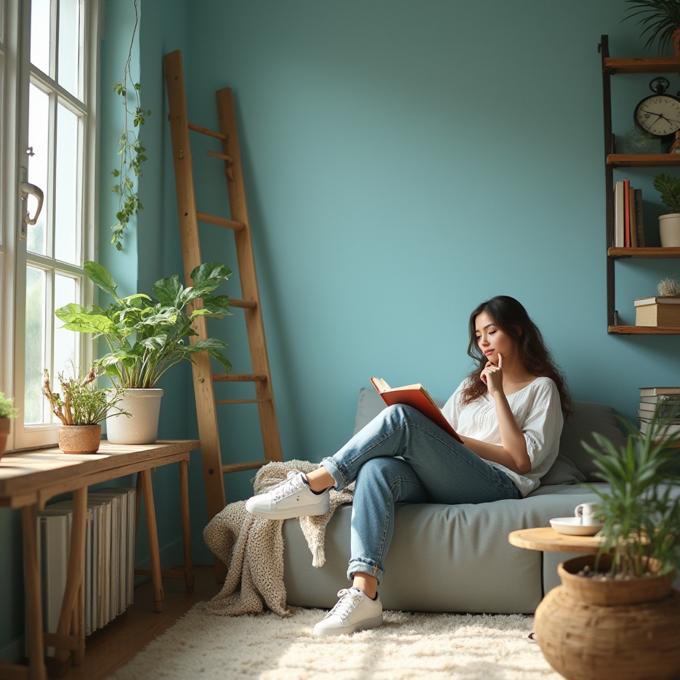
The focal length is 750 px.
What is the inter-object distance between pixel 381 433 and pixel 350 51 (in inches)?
71.3

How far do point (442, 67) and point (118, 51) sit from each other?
1332 mm

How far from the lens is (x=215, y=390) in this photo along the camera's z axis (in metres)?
3.29

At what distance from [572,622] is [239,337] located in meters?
2.03

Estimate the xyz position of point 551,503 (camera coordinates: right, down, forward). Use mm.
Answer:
(658, 507, 2303)

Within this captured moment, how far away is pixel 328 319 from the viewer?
3.24 metres

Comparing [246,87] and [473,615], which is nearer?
[473,615]

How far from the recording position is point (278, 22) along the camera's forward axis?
3.32 m

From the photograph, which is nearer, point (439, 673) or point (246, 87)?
point (439, 673)

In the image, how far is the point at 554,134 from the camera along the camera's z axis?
3141 millimetres

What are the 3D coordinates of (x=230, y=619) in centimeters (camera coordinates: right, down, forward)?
(-34, 86, 230)

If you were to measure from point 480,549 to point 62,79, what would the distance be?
2.11 m

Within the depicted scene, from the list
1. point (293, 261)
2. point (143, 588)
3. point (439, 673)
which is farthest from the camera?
point (293, 261)

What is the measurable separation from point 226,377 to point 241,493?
1.97ft

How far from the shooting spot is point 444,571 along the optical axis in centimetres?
231

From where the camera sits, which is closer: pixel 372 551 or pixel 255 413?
pixel 372 551

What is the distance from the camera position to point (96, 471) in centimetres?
198

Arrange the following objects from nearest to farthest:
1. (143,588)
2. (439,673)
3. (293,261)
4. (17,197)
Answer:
1. (439,673)
2. (17,197)
3. (143,588)
4. (293,261)

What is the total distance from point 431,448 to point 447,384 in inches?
33.1

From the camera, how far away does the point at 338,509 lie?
7.98 feet

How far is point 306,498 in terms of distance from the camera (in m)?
2.33

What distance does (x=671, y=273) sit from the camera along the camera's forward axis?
3045 mm

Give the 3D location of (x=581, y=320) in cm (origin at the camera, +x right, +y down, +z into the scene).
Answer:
(100, -8, 309)
